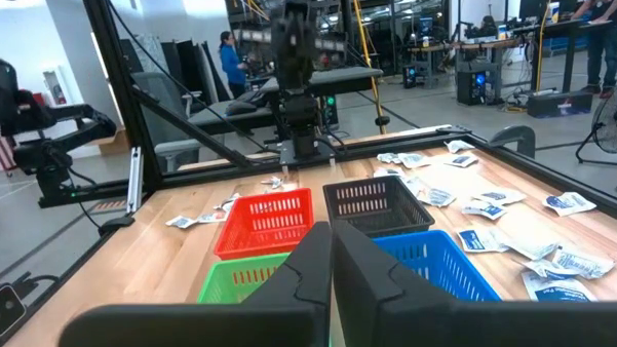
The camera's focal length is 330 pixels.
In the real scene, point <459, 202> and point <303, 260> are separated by 0.493 m, point to point.
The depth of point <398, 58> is 4.111 m.
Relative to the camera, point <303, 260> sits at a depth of 0.074 m.
